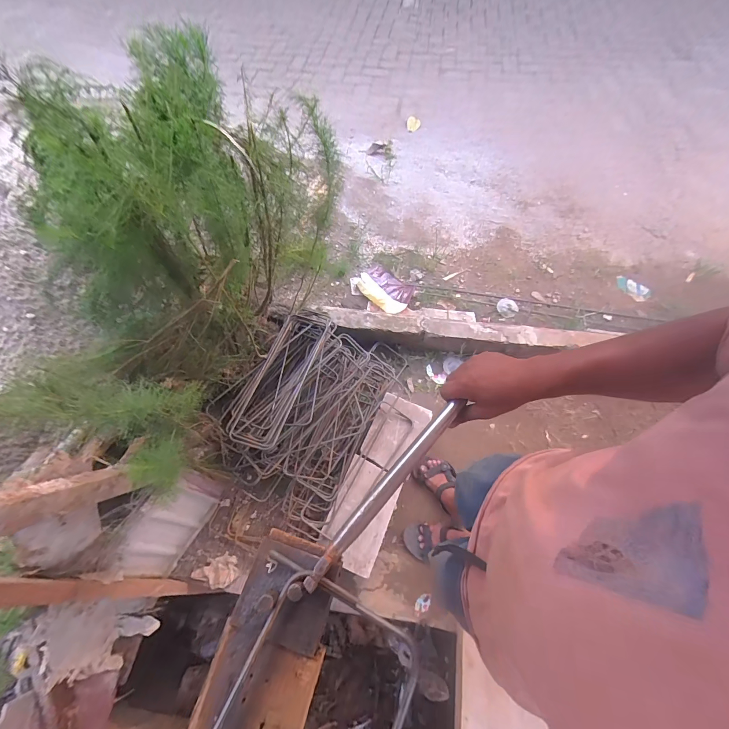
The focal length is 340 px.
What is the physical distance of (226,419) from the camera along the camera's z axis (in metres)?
1.149

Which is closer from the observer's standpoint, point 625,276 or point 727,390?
point 727,390

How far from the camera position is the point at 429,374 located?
141.7 cm

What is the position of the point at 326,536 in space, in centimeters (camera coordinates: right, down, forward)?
(-12.5, 55.7, 111.7)

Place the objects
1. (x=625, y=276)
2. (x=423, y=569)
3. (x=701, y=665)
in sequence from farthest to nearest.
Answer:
(x=625, y=276)
(x=423, y=569)
(x=701, y=665)

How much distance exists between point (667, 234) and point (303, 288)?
145.6cm

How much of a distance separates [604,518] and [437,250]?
147.9cm

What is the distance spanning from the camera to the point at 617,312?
1398 mm

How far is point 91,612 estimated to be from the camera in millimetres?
835

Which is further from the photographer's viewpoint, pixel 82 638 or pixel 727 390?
pixel 82 638

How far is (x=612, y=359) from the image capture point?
39.4 centimetres

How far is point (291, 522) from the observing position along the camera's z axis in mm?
1132

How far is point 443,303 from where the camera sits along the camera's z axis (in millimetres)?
1511

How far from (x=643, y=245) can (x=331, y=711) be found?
225.9cm

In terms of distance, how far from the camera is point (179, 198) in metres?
0.843

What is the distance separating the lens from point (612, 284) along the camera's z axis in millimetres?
1455

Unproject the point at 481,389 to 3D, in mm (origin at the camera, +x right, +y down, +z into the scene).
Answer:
(148, 31, 436)

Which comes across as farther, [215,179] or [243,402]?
[243,402]

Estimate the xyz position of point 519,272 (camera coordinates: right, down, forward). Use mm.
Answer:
(683, -406, 1511)

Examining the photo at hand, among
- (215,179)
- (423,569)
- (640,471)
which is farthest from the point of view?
(423,569)

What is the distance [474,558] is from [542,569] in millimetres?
266

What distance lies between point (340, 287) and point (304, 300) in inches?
7.15

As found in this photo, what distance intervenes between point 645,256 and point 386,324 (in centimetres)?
111.4
